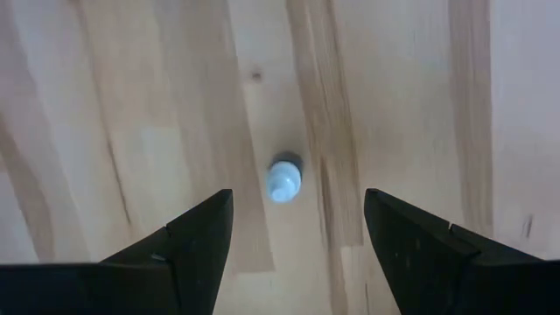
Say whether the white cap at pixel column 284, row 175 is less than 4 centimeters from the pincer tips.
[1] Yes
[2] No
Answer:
1
